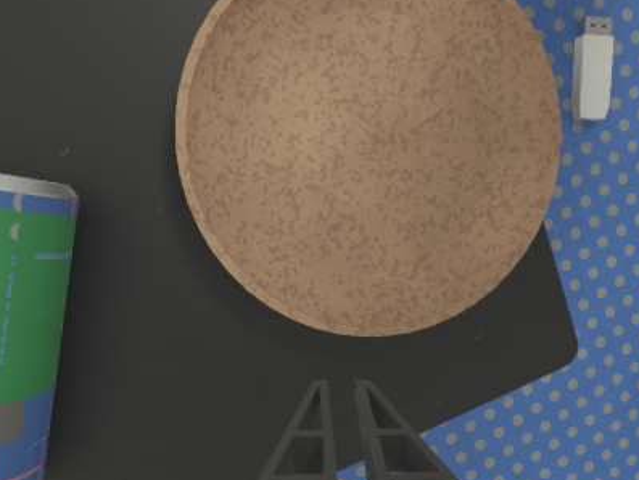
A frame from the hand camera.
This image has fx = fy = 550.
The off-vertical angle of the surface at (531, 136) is 52°.
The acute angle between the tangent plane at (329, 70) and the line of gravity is 90°.
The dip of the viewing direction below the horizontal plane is 78°.
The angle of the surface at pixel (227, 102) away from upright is 64°.
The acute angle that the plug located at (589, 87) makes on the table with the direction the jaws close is 89°.
